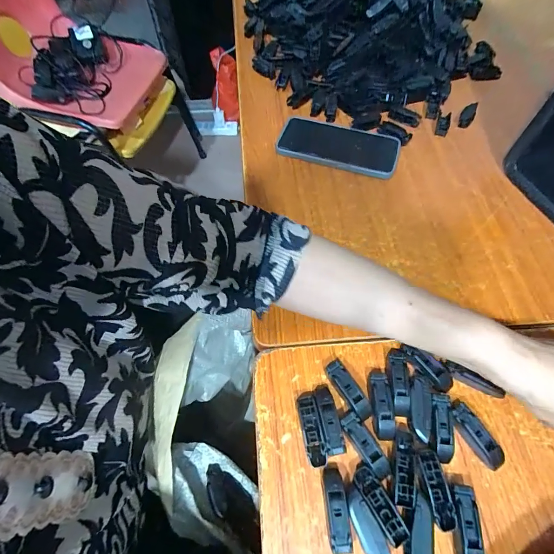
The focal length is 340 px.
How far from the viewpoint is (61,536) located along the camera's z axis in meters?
0.204

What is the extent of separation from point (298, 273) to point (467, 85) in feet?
1.675

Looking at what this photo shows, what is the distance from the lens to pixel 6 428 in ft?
0.609

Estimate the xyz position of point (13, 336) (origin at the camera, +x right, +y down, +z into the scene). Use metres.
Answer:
(-0.145, 0.033, 0.187)

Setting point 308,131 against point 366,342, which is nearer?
point 366,342

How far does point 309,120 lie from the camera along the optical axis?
499mm

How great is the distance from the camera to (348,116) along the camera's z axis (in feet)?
1.702

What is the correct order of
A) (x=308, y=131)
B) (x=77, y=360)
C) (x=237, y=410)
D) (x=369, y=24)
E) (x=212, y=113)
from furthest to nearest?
(x=212, y=113) → (x=237, y=410) → (x=369, y=24) → (x=308, y=131) → (x=77, y=360)

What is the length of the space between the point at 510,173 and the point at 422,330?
308 millimetres

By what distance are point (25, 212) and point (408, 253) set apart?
35.3cm

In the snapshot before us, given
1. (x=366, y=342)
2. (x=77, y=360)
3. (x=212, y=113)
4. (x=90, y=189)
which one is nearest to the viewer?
(x=90, y=189)

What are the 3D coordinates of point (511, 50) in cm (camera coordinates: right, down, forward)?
(40.6, -39.2, 58.6)

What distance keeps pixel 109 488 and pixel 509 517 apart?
0.320m

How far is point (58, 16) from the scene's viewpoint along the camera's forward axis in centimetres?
88.0

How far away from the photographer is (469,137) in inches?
19.73

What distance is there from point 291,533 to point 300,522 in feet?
0.033

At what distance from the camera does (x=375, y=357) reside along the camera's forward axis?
1.097ft

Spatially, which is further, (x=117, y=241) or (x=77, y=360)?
(x=77, y=360)

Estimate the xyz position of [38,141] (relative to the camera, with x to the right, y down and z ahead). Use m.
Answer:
(-0.125, -0.071, 0.177)

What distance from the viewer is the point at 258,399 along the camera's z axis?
0.317 metres

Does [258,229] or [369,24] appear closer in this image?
[258,229]

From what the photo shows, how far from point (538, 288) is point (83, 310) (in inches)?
17.59

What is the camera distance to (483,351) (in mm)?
267
